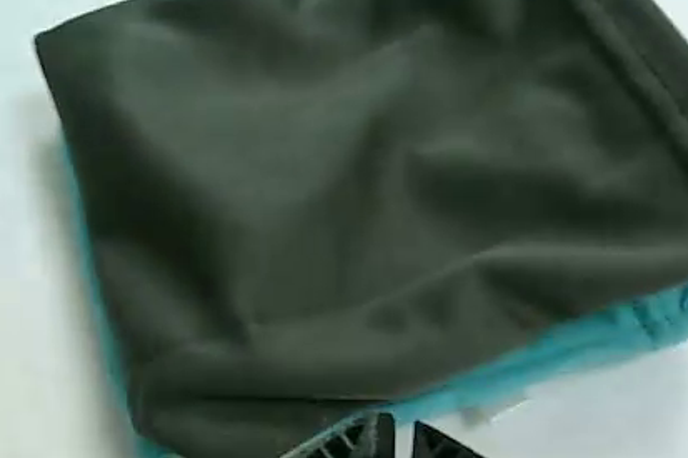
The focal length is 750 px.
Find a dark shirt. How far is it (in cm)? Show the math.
Location: (388, 182)
Edges: (97, 276), (671, 22)
Apparent size = √((671 - 97)² + (276 - 22)²) = 628 px
Real size ≈ 15.1 cm
Depth = focal length · real size / apparent size = 750 · 15.1 / 628 = 18.0 cm
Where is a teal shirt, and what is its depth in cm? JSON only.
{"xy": [628, 337], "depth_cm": 18.6}
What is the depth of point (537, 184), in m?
0.17
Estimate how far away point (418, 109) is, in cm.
19.2
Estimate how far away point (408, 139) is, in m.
0.19
